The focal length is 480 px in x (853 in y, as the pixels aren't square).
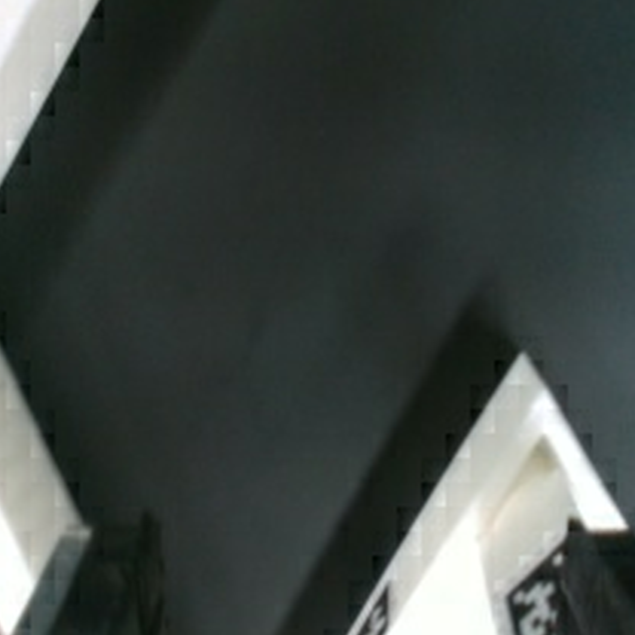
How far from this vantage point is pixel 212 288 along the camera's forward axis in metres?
0.204

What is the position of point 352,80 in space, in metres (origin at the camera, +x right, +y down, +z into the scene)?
(0.014, -0.052, 0.188)

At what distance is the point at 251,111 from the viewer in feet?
0.641

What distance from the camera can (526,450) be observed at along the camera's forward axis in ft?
0.600

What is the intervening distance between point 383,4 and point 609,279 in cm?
10.4

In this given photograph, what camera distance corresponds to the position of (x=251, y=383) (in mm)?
205

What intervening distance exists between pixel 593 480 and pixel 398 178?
0.100m

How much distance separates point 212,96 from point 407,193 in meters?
0.082

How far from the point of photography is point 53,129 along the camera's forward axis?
0.684 ft

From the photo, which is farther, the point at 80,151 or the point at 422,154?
the point at 80,151

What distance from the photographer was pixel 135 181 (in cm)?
20.5

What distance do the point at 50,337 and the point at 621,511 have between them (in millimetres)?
241

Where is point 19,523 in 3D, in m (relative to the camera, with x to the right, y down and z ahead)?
(-0.122, 0.047, 0.201)

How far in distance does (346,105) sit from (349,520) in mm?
96

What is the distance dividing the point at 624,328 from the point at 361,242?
10.1cm

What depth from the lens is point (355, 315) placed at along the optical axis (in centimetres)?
19.6

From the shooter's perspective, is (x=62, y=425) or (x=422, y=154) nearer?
(x=422, y=154)

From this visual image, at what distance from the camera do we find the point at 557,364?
18.6 centimetres

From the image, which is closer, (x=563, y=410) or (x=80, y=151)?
(x=563, y=410)

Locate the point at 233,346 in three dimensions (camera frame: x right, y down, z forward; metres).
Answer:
(-0.036, 0.007, 0.205)

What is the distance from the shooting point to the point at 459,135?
18.4 centimetres
